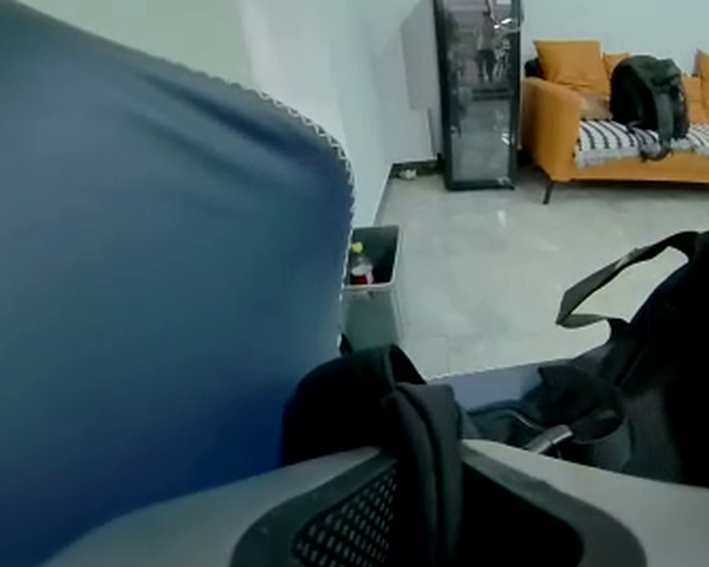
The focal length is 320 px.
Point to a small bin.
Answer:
[368,279]

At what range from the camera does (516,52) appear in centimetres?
109.9

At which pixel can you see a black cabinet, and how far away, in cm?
(476, 73), 120.0 cm

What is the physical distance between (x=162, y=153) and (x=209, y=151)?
2.4 centimetres

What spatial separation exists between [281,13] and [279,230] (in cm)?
84.6

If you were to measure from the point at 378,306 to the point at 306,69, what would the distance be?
659 mm

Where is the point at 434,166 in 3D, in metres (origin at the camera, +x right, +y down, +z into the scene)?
(0.451, -0.693, 1.782)

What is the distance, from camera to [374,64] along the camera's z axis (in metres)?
1.50

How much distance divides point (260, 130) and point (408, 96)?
171.2 cm

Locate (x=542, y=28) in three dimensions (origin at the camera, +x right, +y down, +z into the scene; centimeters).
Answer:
(90.7, -135.3, 122.0)

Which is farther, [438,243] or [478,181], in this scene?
[478,181]

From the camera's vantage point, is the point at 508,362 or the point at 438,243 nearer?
the point at 508,362

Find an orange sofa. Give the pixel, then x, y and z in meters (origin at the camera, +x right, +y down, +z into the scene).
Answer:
(648, 170), at (1.278, -0.522, 1.013)

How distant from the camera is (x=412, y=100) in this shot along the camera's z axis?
158.9 cm

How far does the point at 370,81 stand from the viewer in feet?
4.49

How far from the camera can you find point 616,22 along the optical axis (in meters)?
1.07

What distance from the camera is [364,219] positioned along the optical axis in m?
1.12

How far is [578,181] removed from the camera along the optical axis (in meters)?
1.42

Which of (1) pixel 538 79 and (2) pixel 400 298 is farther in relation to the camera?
(1) pixel 538 79

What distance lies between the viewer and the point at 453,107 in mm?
1316
